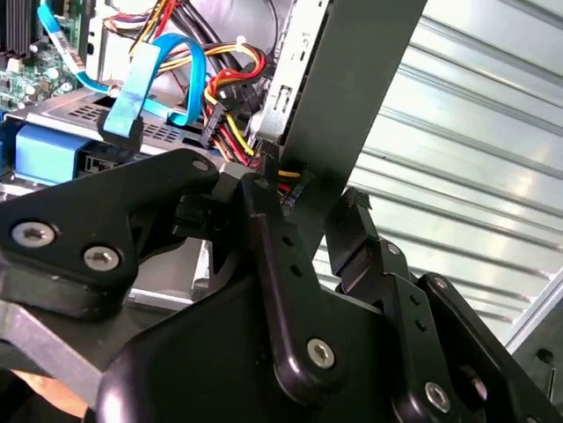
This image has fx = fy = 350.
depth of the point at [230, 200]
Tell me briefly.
From where the picture was taken, the point at [230, 200] is about 4.5 inches away.
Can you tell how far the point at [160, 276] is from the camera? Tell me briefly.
In this image, the depth of the point at [160, 276] is roughly 8.8 inches.
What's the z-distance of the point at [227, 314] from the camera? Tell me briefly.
Measured from the camera, the point at [227, 314] is 2.8 inches away.
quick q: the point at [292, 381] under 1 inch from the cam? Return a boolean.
False
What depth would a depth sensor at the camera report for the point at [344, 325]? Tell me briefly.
From the lens, the point at [344, 325] is about 3.3 inches away.
